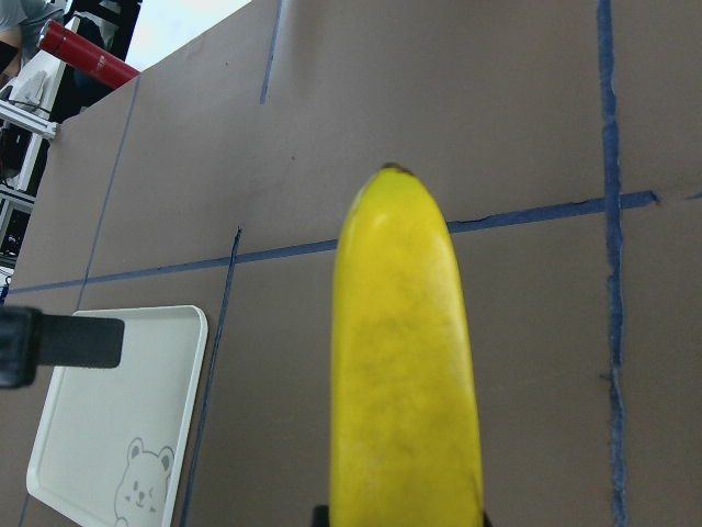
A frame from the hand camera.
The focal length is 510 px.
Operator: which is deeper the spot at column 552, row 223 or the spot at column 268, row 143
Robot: the spot at column 268, row 143
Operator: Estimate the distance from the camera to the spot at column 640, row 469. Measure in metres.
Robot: around 0.278 m
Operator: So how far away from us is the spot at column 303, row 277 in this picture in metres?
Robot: around 0.497 m
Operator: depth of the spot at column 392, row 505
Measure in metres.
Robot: around 0.102 m
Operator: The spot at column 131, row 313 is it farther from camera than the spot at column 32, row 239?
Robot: no
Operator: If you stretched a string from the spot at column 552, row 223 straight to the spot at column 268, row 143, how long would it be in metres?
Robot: around 0.366 m
